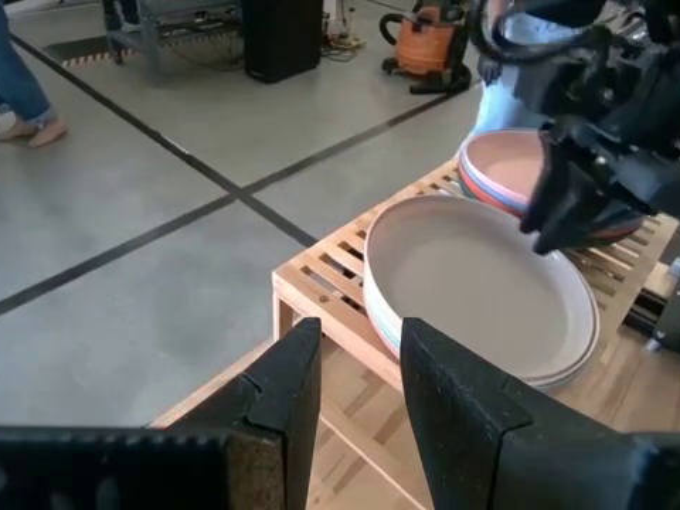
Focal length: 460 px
**If I'm looking through this camera, how far away is pixel (371, 329)? Use m. Tell me briefly.**
Roughly 0.377 m.

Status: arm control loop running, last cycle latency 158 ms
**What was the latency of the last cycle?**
158 ms

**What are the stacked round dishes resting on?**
They are resting on a slatted wooden rack.

**in the picture how much farther away the peach-pink plate at pixel (506, 169) is than the beige-grey plate at pixel (478, 285)
Use m. Tell me briefly.**
The peach-pink plate at pixel (506, 169) is 0.117 m farther back.

**What distance separates pixel (388, 50) from the camera? Use m. Tell me briefly.**
Pixel (388, 50) sits about 4.275 m away.

**Which is closer to the camera if you compare pixel (531, 393) and pixel (68, 58)? Tell me briefly.**
Pixel (531, 393) is closest.

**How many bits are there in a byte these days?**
Eight bits

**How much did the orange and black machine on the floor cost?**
I can't tell its price from a photo.

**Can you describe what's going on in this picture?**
A gripper's dark jaws are in the foreground, near a slatted wooden rack holding stacks of round plates or shallow bowls. Another black robotic gripper reaches in from the right. Behind them is a grey floor with dark lines, an orange and black machine and a barefoot person at the left edge.

